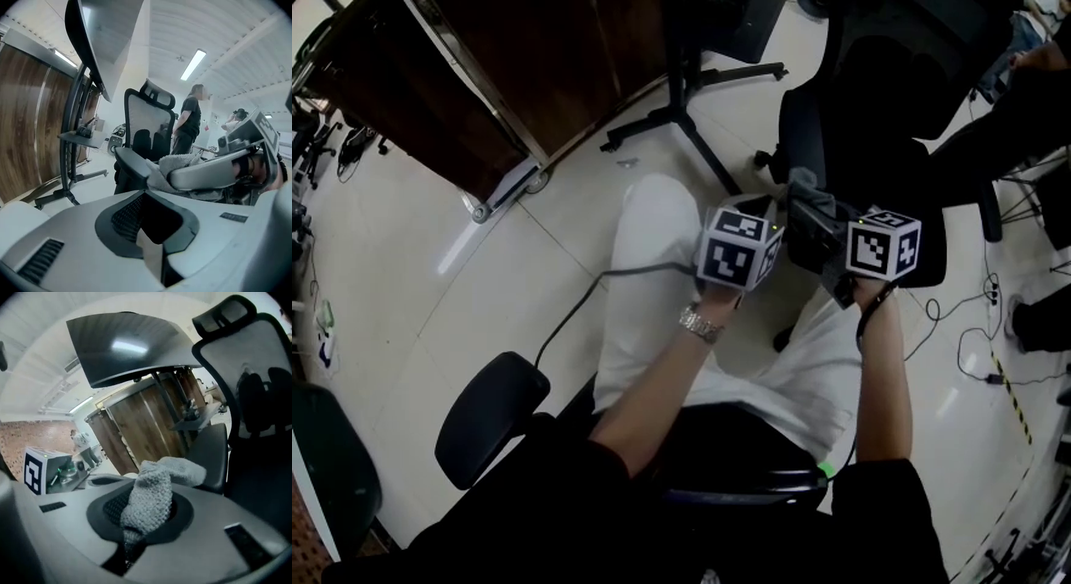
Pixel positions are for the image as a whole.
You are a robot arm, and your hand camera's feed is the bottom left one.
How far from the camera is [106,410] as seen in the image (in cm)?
79.9

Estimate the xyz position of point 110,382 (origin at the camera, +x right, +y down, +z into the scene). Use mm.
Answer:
(-172, -272, 356)

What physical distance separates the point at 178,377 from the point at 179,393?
23.6 cm

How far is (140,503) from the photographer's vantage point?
6.8 cm

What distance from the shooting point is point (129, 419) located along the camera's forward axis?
2.720 ft

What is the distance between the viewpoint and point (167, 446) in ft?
2.881

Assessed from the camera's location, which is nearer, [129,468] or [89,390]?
[129,468]

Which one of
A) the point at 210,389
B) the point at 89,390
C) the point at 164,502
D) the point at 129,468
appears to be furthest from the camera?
the point at 89,390

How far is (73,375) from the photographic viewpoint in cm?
153.6

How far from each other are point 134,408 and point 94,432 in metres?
0.517

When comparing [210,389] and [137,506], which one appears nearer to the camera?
[137,506]

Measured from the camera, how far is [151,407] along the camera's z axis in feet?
2.664

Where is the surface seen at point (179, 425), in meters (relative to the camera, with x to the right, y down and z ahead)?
(0.229, -0.086, 0.557)

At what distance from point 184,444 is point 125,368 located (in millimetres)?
685

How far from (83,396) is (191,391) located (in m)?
3.956

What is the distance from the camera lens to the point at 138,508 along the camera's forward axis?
0.214 ft

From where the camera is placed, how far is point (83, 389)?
2.398m
